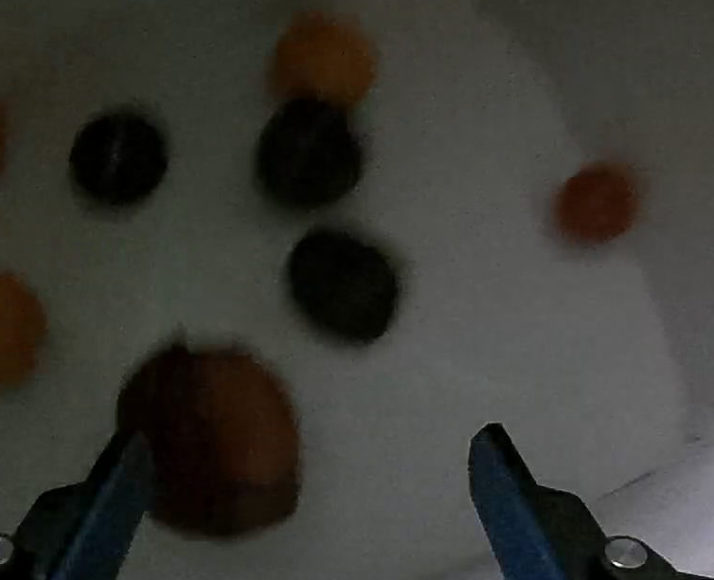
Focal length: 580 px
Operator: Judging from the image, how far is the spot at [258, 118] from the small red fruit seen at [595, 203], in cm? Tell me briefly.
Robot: 14.1 centimeters
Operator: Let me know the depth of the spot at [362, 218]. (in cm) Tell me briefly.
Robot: Depth: 22.8 centimeters.
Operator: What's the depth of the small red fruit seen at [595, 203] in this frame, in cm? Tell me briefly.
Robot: Looks like 21.3 centimeters.
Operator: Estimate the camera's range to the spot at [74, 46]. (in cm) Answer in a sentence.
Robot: The camera is 20.4 centimeters from the spot at [74, 46].
